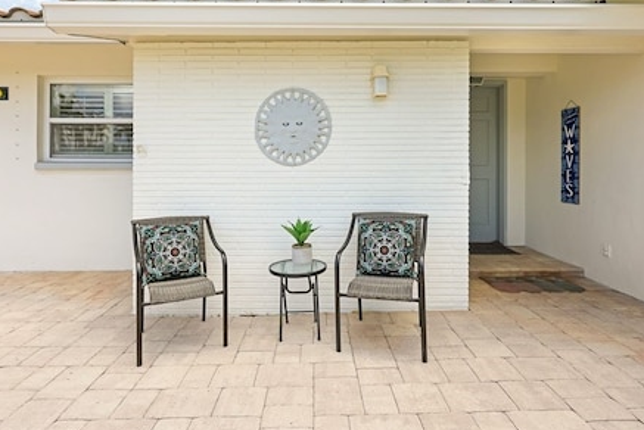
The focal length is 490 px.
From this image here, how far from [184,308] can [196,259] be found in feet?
2.43

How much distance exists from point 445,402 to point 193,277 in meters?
2.07

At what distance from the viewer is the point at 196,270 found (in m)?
3.98

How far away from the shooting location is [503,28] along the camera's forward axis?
3.91 metres

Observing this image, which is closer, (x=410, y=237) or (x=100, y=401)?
(x=100, y=401)

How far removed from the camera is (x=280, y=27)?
3809 mm

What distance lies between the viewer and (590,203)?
579 cm

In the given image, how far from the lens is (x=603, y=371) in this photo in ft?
10.7

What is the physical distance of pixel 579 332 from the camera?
13.2 ft

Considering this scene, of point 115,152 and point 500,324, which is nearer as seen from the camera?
point 500,324

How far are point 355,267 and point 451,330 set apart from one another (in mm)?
962

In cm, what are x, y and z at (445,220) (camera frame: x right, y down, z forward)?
(113, 4, 449)

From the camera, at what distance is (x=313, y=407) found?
279 cm

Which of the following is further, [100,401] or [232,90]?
[232,90]

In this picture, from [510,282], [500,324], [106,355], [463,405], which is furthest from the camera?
[510,282]

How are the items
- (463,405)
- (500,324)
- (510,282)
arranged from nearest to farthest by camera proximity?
1. (463,405)
2. (500,324)
3. (510,282)

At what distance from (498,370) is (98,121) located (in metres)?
5.30

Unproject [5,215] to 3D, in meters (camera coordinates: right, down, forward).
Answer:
(-3.91, 0.00, 5.99)

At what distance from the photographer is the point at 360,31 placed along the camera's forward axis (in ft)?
12.8

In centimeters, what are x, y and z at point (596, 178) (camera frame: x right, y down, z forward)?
(315, -42, 564)

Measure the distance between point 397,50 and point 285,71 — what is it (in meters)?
1.03

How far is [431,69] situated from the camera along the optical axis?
4336mm

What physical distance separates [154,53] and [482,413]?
376cm
